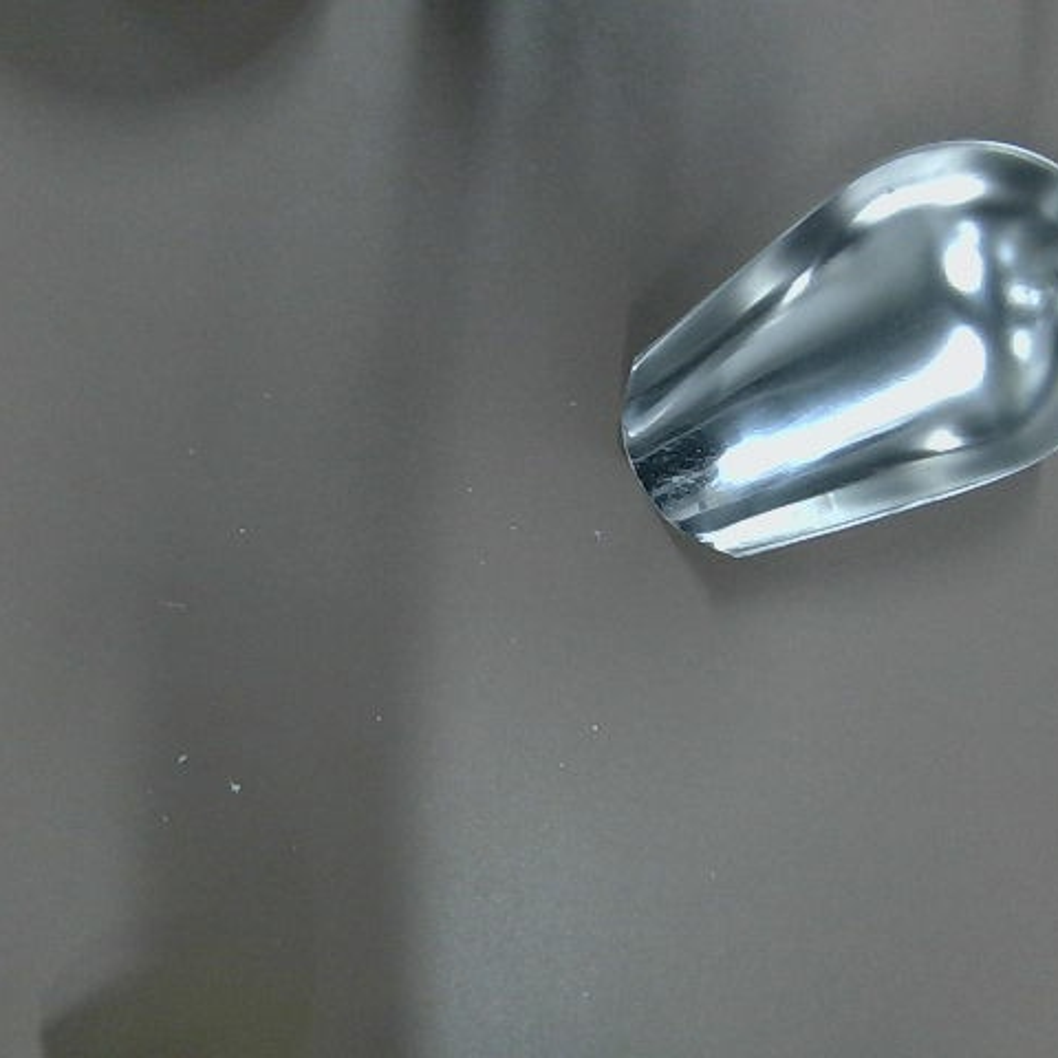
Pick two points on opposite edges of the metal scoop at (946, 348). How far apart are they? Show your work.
Actual size ~ 9.6 cm
Edges: (885, 165), (990, 480)
Size in the image = sqrt((990 - 885)**2 + (480 - 165)**2) = 332 px
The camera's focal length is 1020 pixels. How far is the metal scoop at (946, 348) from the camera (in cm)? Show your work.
Distance from the camera = focal length * actual size / size in the image = 1020 * 9.6 / 332 = 29.5 cm
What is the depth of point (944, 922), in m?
0.331
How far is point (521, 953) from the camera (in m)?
0.330
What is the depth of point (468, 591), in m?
0.329
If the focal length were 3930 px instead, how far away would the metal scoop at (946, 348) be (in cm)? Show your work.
Distance from the camera = focal length * actual size / size in the image = 3930 * 9.6 / 332 = 113.6 cm
